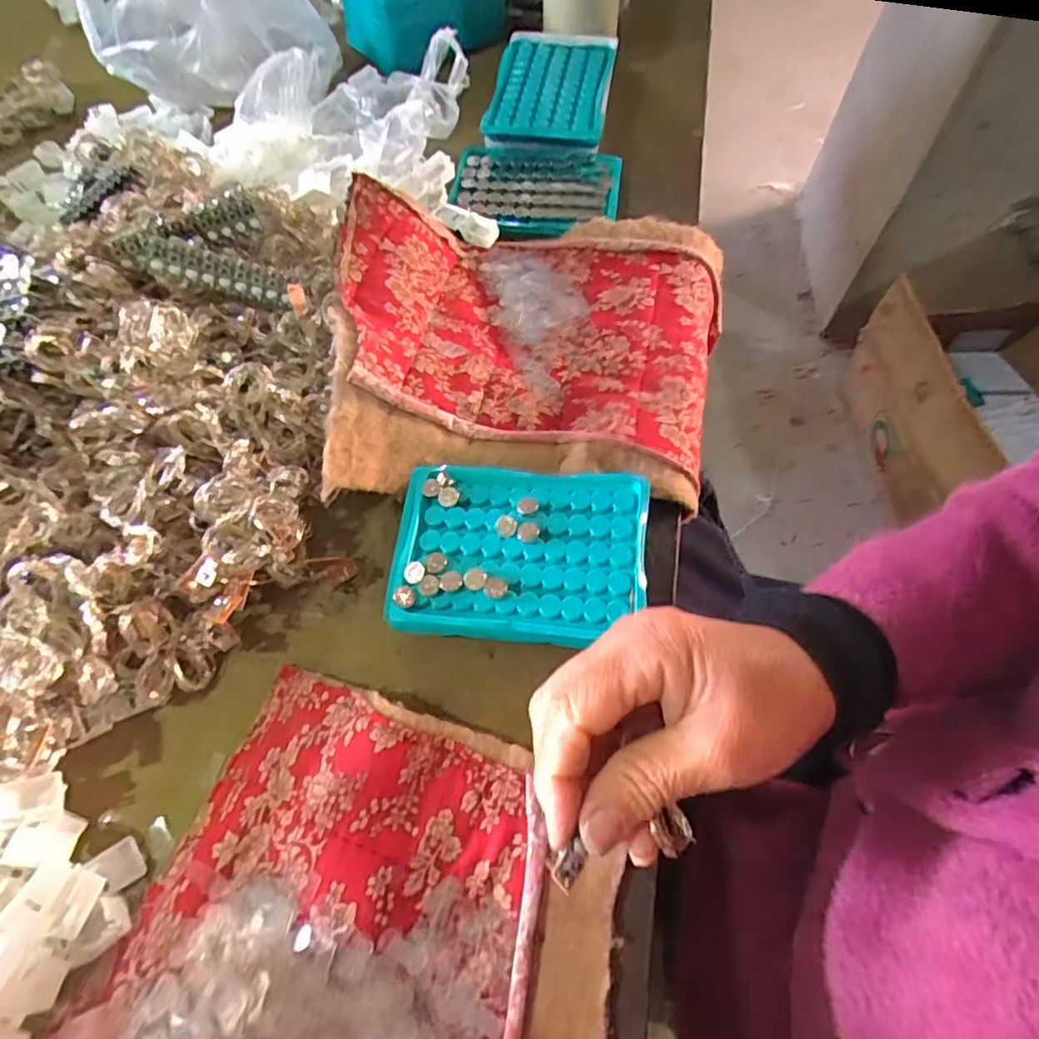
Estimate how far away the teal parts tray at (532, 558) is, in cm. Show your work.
Endpoints: (392, 556), (645, 556)
Physical span ≈ 13.8 cm
Apparent span = 645 − 392 = 253 px
Focal length ≈ 620 px
Depth = focal length × physical span / apparent span = 620 × 13.8 / 253 = 33.8 cm
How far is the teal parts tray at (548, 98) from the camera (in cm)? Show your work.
Endpoints: (480, 121), (605, 120)
Physical span ≈ 10.8 cm
Apparent span = √((605 − 480)² + (121 − 120)²) = 125 px
Depth = focal length × physical span / apparent span = 620 × 10.8 / 125 = 53.6 cm
